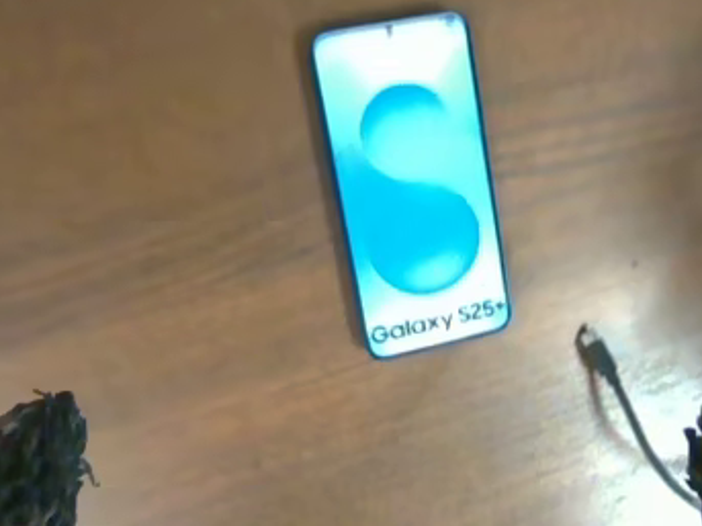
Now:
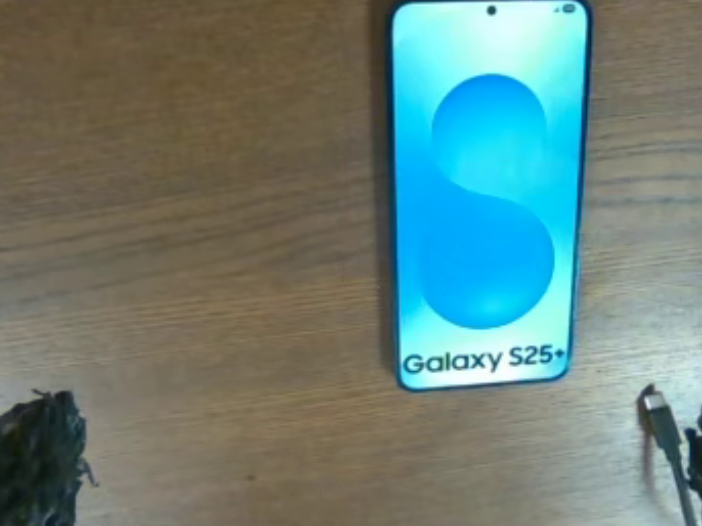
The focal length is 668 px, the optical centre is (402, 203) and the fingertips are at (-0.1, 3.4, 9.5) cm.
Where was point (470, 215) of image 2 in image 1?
[402, 200]
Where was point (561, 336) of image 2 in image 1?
[499, 290]
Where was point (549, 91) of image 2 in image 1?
[446, 89]
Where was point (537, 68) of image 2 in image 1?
[433, 72]
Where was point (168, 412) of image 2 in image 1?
[177, 415]
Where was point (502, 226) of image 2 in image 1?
[430, 205]
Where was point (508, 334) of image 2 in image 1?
[454, 295]
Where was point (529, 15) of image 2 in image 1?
[419, 32]
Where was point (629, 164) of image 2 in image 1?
[523, 141]
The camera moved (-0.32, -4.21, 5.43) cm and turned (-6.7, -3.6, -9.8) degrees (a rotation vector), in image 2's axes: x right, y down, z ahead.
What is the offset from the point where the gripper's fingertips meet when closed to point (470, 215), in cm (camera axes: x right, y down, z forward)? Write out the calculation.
In image 1: (402, 200)
Lens distortion: small
Corrected for the turn = (402, 200) rotated by (6.7, 3.6, 9.8) degrees = (451, 125)
Parallax in y = 125 − 215 = -90 px
Pixels from centre = 125 − 203 = -78 px
Depth = (focal length × move down − pixels from centre × move ahead) / parallax = (668 × (-4.21) − (-78) × 5.43) / (-90) = (-2812.28 − (-423.54)) / (-90) = -2388.74 / (-90) = 26.5 cm
Right of the camera = (x − centre x) × depth / focal length = (470 − 402) × 26.5 / 668 = 2.7 cm
Down from the camera = (y − centre y) × depth / focal length = (215 − 203) × 26.5 / 668 = 0.5 cm
From the fingertips = (right, down, depth) − fingertips = (2.7, 0.5, 26.5) − (-0.1, 3.4, 9.5) = (2.8, -2.9, 17.0) cm
Between the fingers? no
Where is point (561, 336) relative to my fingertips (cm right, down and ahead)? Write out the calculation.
In image 1: (499, 290)
Lens distortion: small
Corrected for the turn = (499, 290) rotated by (6.7, 3.6, 9.8) degrees = (531, 231)
Parallax in y = 231 − 336 = -105 px
Pixels from centre = 231 − 203 = 28 px
Depth = (focal length × move down − pixels from centre × move ahead) / parallax = (668 × (-4.21) − 28 × 5.43) / (-105) = (-2812.28 − 152.04) / (-105) = -2964.32 / (-105) = 28.2 cm
Right of the camera = (x − centre x) × depth / focal length = (561 − 402) × 28.2 / 668 = 6.7 cm
Down from the camera = (y − centre y) × depth / focal length = (336 − 203) × 28.2 / 668 = 5.6 cm
From the fingertips = (right, down, depth) − fingertips = (6.7, 5.6, 28.2) − (-0.1, 3.4, 9.5) = (6.8, 2.2, 18.7) cm
Between the fingers? no
